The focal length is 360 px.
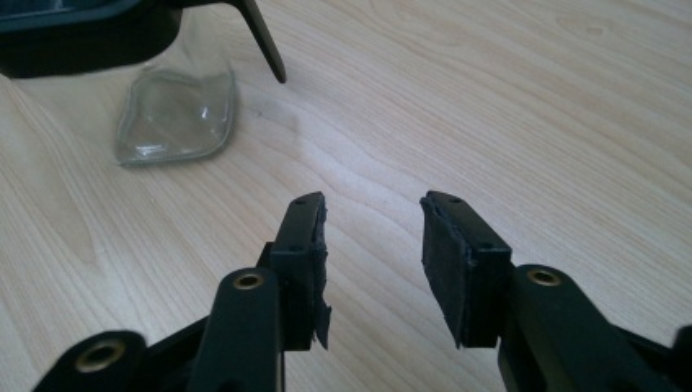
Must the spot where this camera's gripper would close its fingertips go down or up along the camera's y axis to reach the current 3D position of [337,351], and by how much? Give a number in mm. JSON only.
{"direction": "down", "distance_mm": 57}

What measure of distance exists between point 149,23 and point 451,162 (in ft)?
0.465

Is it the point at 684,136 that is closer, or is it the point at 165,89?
the point at 684,136

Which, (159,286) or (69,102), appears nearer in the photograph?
(159,286)

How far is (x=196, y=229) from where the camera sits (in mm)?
174

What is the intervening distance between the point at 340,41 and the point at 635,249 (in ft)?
0.644

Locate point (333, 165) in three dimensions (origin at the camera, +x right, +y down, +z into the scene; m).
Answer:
(-0.006, -0.016, 0.186)

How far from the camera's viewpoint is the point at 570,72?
8.09 inches

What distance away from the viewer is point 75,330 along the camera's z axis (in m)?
0.154

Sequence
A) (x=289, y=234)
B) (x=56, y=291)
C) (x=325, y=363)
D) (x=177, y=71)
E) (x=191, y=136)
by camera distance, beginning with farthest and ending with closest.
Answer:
(x=177, y=71) → (x=191, y=136) → (x=56, y=291) → (x=325, y=363) → (x=289, y=234)

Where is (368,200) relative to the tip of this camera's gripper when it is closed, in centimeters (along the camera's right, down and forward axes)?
(0.2, -0.4, 6.3)

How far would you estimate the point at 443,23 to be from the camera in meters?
0.234

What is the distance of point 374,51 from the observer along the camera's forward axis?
225 mm

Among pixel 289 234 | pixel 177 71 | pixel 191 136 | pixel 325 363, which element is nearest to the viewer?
pixel 289 234

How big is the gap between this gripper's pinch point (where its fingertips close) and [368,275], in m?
0.054

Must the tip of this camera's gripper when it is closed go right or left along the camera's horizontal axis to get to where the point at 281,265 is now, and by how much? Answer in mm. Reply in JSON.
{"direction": "left", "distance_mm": 22}

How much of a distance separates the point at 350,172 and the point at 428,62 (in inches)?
3.59

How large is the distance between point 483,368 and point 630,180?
117 mm

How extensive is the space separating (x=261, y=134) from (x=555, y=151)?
0.513 feet

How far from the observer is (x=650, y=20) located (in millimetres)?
221

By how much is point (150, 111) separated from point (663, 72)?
29.9 cm

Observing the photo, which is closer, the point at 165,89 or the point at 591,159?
the point at 591,159

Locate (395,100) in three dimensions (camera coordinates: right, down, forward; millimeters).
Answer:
(29, -55, 205)

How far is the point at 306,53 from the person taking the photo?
22.9cm

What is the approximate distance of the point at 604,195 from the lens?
16.8cm

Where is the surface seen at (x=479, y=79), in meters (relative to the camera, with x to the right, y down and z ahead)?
(0.079, -0.069, 0.208)

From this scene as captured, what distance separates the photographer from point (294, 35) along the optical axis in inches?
9.36
